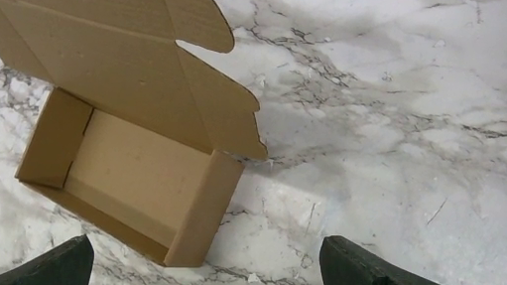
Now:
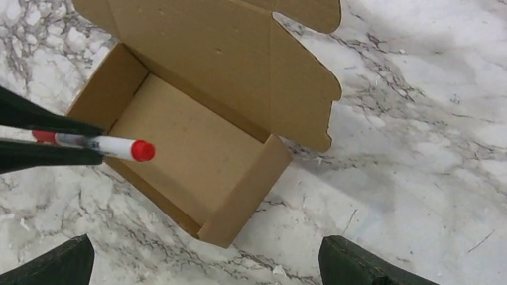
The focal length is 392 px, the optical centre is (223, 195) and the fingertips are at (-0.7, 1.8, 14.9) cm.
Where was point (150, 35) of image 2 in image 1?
[79, 76]
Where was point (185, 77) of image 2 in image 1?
[123, 110]
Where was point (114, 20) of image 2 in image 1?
[44, 67]
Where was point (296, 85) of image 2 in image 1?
[218, 102]
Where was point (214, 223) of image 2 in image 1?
[179, 245]
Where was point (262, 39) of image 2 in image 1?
[175, 66]
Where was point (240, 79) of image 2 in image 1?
[170, 105]
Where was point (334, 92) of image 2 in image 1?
[252, 104]
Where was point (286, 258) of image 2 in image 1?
[258, 265]
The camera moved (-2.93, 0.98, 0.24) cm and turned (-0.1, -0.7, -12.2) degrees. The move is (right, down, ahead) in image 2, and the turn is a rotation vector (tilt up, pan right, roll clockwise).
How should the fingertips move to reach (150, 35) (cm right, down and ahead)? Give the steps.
In image 1: (79, 76)
Lens distortion: small
Without the rotation = (79, 76) rotated by (0.1, 0.7, 12.2) degrees = (113, 49)
Disparity in x = 113 − 150 = -37 px
Pixels from centre = 113 − 223 = -110 px
Depth = (focal length × move right − pixels from centre × move ahead) / disparity = (392 × (-2.93) − (-110) × 0.24) / (-37) = (-1148.56 − (-26.4)) / (-37) = -1122.16 / (-37) = 30.3 cm
Right of the camera = (x − centre x) × depth / focal length = (150 − 223) × 30.3 / 392 = -5.6 cm
Down from the camera = (y − centre y) × depth / focal length = (35 − 195) × 30.3 / 392 = -12.4 cm
From the fingertips = (right, down, depth) − fingertips = (-5.6, -12.4, 30.3) − (-0.7, 1.8, 14.9) = (-4.9, -14.2, 15.4) cm
Between the fingers? no
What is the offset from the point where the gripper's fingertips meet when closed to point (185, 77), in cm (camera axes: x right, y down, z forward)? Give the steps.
In image 1: (123, 110)
Lens distortion: small
Without the rotation = (123, 110) rotated by (0.1, 0.7, 12.2) degrees = (148, 91)
Disparity in x = 148 − 185 = -37 px
Pixels from centre = 148 − 223 = -75 px
Depth = (focal length × move right − pixels from centre × move ahead) / disparity = (392 × (-2.93) − (-75) × 0.24) / (-37) = (-1148.56 − (-18)) / (-37) = -1130.56 / (-37) = 30.6 cm
Right of the camera = (x − centre x) × depth / focal length = (185 − 223) × 30.6 / 392 = -3.0 cm
Down from the camera = (y − centre y) × depth / focal length = (77 − 195) × 30.6 / 392 = -9.2 cm
From the fingertips = (right, down, depth) − fingertips = (-3.0, -9.2, 30.6) − (-0.7, 1.8, 14.9) = (-2.3, -11.0, 15.7) cm
Between the fingers? no
